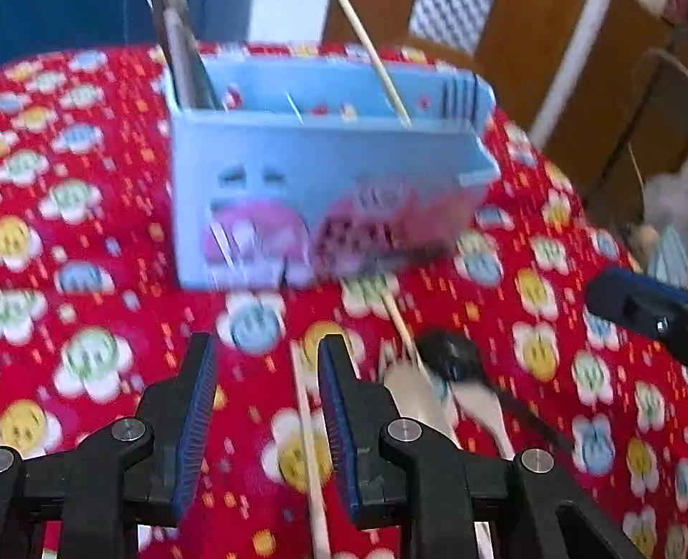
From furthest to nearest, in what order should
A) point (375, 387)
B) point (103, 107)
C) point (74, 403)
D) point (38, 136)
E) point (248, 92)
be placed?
point (103, 107) → point (38, 136) → point (248, 92) → point (74, 403) → point (375, 387)

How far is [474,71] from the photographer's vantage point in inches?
56.21

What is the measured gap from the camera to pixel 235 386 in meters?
0.205

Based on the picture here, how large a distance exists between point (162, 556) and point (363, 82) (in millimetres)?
256

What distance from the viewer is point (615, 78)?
1.026 m

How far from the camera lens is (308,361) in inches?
8.79

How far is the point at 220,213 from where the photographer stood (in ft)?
0.641

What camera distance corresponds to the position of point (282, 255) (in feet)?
0.752

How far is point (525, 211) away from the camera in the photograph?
380 mm

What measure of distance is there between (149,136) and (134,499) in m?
0.302

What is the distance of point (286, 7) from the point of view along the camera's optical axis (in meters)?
1.383

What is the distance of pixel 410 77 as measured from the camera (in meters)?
0.241

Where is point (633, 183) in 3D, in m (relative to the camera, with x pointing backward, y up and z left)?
(-0.731, 0.167, -0.589)

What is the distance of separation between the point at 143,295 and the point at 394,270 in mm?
151

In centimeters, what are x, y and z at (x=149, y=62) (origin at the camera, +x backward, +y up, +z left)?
(-37.6, 21.9, 19.3)

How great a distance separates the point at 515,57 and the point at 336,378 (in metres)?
1.604

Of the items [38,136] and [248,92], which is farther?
[38,136]

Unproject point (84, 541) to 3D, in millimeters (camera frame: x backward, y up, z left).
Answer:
(-50, -42, 37)

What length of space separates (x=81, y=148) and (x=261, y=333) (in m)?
0.201

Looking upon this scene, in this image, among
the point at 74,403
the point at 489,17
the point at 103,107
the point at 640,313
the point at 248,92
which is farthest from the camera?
the point at 489,17

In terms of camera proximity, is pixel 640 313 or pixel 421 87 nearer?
pixel 640 313

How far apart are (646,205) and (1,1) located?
3.460ft

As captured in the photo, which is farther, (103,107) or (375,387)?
(103,107)
